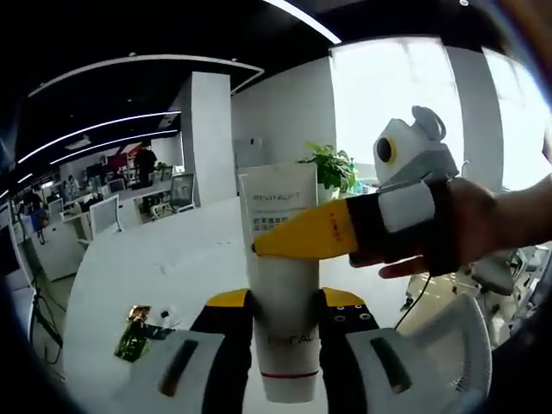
Need depth of point (259, 329) from the camera.
A) 9 centimetres B) 6 centimetres
-> A)
Need depth of point (254, 136) from the camera.
A) 355 centimetres B) 209 centimetres C) 603 centimetres D) 123 centimetres
-> A)
Need depth of point (256, 200) from the camera.
A) 6 centimetres B) 4 centimetres C) 14 centimetres D) 10 centimetres
-> D)
Need depth of point (228, 109) from the camera.
A) 283 centimetres B) 496 centimetres
-> A)
